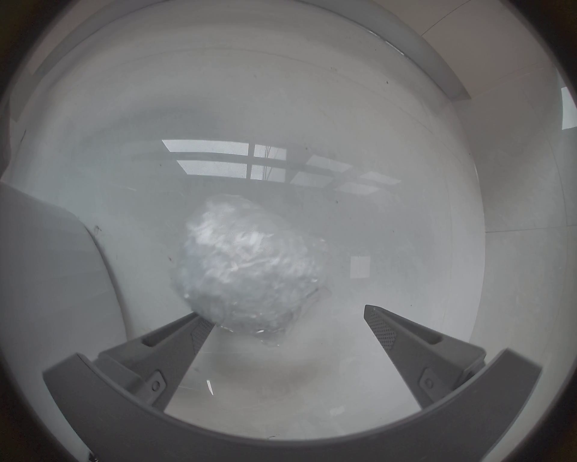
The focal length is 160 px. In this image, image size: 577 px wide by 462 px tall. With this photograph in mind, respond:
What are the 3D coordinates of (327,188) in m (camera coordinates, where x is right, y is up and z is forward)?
(0.035, 0.039, 0.136)

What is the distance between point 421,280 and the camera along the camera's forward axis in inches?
6.81

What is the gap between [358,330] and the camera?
0.138 metres

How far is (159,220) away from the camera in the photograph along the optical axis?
96mm

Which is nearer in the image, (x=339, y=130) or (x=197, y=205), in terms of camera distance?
(x=197, y=205)

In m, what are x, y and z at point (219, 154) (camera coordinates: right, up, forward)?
(-0.055, 0.062, 0.111)

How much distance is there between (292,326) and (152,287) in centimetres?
11.8

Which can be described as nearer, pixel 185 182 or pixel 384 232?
pixel 185 182

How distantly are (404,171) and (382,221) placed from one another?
0.306ft

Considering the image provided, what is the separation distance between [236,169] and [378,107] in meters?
0.227

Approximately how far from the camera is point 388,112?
178 millimetres

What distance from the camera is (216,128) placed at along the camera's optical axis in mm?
111

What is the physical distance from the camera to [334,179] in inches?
5.46

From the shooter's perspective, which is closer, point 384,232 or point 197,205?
point 197,205

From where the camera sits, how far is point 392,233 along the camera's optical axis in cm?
15.7

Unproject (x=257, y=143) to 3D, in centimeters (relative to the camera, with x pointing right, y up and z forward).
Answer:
(-2.6, 7.5, 12.0)

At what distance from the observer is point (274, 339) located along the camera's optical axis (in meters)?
0.114

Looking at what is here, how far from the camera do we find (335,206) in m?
0.137

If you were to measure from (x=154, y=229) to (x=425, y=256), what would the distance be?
0.311 meters

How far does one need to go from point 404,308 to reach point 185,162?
28.3 cm

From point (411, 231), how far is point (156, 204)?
27.0 cm
